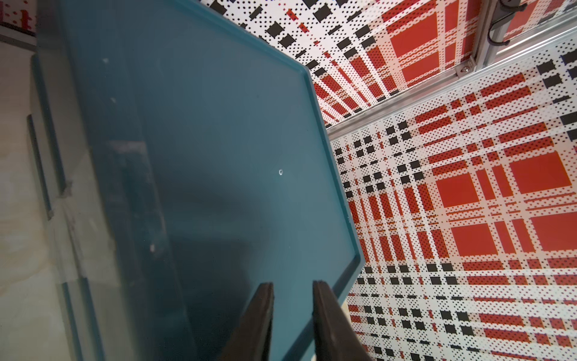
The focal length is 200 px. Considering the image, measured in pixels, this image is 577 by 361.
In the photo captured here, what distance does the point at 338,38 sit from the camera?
34.6 centimetres

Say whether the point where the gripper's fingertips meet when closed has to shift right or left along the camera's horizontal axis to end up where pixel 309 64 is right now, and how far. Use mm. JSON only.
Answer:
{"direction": "right", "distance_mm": 39}

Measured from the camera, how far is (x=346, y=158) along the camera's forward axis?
67.0cm

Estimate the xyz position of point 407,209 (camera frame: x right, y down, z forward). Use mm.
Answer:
(330, 81, 564)

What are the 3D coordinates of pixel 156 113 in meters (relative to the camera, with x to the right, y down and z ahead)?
(-0.056, -0.025, 0.084)

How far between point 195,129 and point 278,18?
276 mm

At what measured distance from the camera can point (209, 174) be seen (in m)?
0.10

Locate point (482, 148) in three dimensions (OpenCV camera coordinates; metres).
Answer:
(0.454, -0.066, 0.475)

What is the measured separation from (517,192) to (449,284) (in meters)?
0.25

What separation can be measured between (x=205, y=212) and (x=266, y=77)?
0.11m

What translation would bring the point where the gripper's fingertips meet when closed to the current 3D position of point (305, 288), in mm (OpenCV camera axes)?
(10, 16, 35)

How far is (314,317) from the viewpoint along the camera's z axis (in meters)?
0.09

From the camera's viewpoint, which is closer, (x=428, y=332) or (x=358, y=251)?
(x=358, y=251)

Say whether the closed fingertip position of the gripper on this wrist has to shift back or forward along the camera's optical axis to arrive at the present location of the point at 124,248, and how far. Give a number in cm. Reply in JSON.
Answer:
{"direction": "back", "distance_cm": 3.0}

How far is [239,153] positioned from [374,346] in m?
0.75

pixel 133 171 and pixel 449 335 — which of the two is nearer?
pixel 133 171

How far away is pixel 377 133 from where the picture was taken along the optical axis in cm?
61.3

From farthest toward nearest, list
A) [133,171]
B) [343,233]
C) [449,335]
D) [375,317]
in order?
[375,317] → [449,335] → [343,233] → [133,171]

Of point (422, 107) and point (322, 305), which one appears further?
point (422, 107)

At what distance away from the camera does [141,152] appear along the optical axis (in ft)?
0.25

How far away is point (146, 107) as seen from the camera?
0.269ft

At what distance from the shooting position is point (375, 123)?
61.5 centimetres

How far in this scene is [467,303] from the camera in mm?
485

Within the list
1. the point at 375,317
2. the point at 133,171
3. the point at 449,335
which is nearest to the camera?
the point at 133,171

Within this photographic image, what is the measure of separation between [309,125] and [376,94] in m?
0.43

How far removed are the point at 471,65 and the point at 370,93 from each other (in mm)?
212

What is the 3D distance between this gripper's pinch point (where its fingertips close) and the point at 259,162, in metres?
0.07
